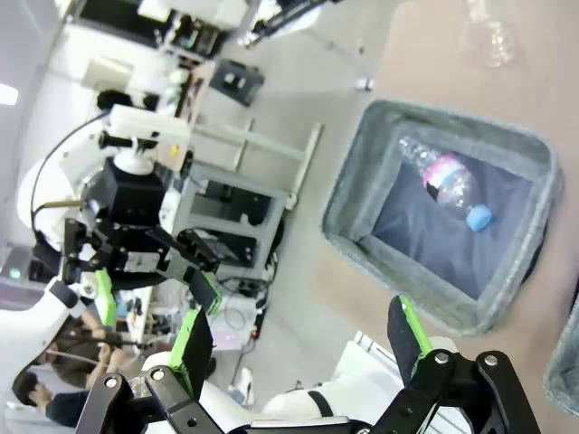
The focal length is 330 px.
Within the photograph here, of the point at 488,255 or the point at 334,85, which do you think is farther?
the point at 334,85

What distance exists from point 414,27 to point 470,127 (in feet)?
0.941

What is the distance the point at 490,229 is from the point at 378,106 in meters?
0.230

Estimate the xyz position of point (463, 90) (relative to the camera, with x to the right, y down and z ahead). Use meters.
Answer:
(0.259, -0.198, 0.410)

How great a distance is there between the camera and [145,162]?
299 mm

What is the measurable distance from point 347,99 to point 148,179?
188.5 cm

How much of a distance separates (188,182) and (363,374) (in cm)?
146.5

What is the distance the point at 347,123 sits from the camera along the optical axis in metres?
1.919

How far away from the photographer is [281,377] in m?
2.017

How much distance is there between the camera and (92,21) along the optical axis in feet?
11.219

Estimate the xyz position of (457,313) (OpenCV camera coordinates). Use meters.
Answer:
(0.210, 0.108, 0.362)

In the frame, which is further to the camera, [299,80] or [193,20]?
[193,20]

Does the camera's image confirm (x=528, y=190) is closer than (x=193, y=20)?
Yes

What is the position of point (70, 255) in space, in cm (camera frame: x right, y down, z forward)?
(-16.6, 2.3, 21.5)

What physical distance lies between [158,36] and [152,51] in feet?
0.829

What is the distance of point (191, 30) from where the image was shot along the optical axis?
4.002 metres

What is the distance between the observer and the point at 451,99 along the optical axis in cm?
42.7

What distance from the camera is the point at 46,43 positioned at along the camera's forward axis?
9.472 ft

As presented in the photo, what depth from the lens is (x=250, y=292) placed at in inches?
94.05

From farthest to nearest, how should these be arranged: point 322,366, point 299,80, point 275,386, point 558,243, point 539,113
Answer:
1. point 299,80
2. point 275,386
3. point 322,366
4. point 539,113
5. point 558,243

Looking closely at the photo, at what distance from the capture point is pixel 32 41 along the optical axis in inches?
99.47

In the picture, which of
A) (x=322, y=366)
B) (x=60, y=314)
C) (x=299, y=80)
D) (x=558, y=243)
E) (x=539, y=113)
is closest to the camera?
(x=558, y=243)

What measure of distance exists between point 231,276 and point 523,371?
2059 millimetres
